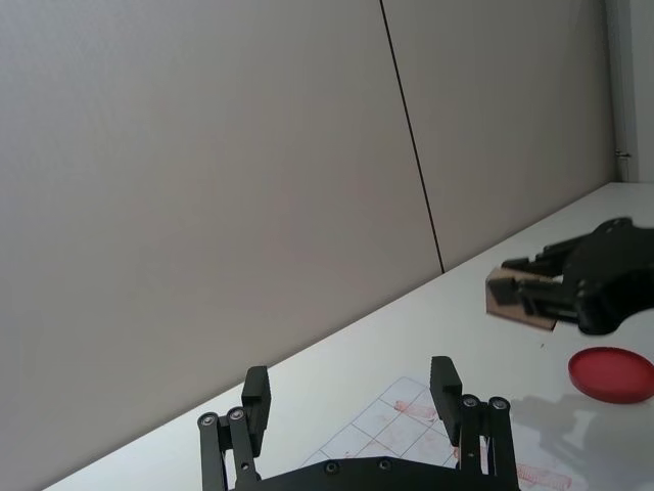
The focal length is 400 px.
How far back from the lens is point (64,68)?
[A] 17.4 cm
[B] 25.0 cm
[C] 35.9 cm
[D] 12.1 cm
C
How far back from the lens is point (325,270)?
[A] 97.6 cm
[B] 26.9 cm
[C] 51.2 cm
C
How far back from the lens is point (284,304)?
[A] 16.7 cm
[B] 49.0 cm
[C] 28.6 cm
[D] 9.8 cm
B
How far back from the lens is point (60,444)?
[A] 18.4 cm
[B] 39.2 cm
B
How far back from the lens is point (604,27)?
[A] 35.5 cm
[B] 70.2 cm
B
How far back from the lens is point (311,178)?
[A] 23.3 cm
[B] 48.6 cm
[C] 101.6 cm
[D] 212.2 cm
B
